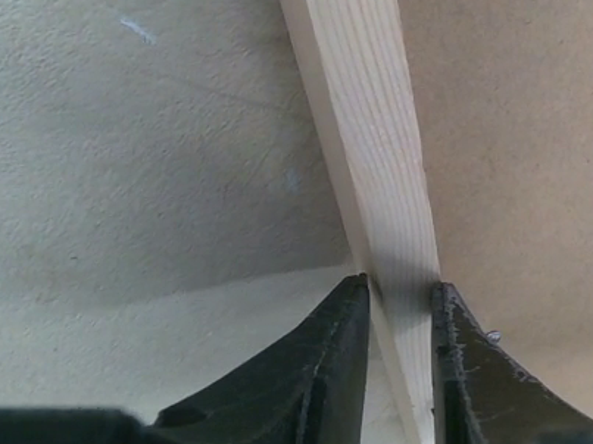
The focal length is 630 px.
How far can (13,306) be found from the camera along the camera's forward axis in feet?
0.447

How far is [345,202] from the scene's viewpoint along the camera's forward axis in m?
0.138

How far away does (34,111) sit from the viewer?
4.46 inches

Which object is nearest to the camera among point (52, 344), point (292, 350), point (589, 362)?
point (292, 350)

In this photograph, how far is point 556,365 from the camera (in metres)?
0.213

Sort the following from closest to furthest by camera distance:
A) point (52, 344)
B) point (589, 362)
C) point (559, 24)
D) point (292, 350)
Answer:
point (292, 350), point (559, 24), point (52, 344), point (589, 362)

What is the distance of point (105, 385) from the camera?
0.519ft

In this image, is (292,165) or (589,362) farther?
(589,362)

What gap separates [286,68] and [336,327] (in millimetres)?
49

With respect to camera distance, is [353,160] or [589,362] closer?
[353,160]

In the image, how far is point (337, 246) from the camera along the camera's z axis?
15.5 centimetres

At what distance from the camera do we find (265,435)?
2.54 inches

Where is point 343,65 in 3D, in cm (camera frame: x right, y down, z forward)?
(0.8, -2.7, 11.0)

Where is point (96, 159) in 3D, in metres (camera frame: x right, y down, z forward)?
(-0.035, -0.011, 0.122)

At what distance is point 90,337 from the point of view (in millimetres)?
148

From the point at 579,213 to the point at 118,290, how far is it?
0.116 metres

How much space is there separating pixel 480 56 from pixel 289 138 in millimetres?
42

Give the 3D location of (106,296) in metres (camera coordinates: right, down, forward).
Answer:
(-0.038, 0.015, 0.142)

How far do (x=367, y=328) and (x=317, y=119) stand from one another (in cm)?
4.4

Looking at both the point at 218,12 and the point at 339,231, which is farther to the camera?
the point at 339,231

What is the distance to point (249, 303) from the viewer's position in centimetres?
15.7

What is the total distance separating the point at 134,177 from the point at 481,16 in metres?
0.072

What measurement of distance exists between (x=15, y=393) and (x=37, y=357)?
0.011m
